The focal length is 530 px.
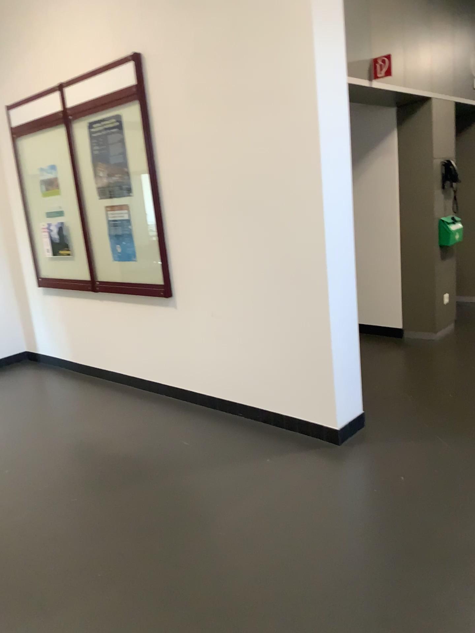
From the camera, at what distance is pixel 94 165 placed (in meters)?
3.96

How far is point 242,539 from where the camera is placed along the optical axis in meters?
2.27

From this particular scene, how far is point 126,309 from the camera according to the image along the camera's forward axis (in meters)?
4.15

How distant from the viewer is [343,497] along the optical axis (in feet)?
8.23

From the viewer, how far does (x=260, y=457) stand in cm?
297

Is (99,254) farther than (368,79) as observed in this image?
Yes

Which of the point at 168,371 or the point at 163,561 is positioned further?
the point at 168,371

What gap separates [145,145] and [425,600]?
299 centimetres

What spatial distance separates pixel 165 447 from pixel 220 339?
0.79 meters

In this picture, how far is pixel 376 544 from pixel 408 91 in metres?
3.30

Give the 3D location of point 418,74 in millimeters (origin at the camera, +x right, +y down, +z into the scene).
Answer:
(1412, -1891, 4129)

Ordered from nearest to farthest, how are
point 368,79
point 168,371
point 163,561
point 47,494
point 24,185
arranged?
point 163,561, point 47,494, point 368,79, point 168,371, point 24,185

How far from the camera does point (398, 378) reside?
3.94 m

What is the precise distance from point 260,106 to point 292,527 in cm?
215

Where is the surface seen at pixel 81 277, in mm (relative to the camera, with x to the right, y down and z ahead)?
(-1328, -319, 4449)

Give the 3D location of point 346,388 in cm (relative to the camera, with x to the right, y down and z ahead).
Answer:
(64, 43, 310)

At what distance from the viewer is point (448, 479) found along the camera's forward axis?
258 centimetres

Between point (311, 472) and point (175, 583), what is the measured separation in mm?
978

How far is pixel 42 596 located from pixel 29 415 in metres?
2.01

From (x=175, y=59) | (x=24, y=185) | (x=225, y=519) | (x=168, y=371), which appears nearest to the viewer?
(x=225, y=519)

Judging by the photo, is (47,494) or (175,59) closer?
(47,494)

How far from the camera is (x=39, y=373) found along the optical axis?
4875 mm

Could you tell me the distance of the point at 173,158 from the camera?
11.2ft
